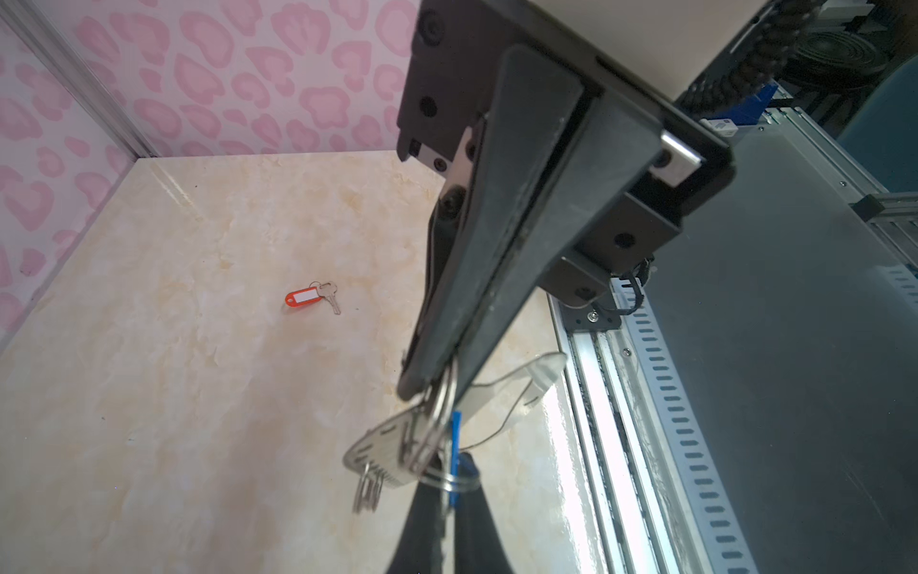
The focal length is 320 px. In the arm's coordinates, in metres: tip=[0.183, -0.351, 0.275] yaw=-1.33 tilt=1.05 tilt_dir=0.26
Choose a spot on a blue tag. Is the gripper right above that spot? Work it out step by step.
Blue tag: pixel (454, 436)
Going straight down, the gripper lands at: (449, 502)
Error right in the picture ≈ 0.003 m
Error up in the picture ≈ 0.007 m
Picture right, in the arm's axes = (cos(yaw), sin(yaw)) = (cos(-1.33), sin(-1.33)) = (0.238, -0.971)
Picture up, in the arm's axes = (-sin(yaw), cos(yaw)) = (0.971, 0.238)
Move = error right × picture right + error up × picture up = 0.003 × (0.238, -0.971) + 0.007 × (0.971, 0.238) = (0.008, -0.001) m
Target = tip + move = (0.183, -0.351) + (0.008, -0.001) = (0.191, -0.352) m
Distance to move = √(0.008² + (-0.001)²) = 0.008 m
Lined up (within 0.02 m)? 0.008 < 0.02, so yes
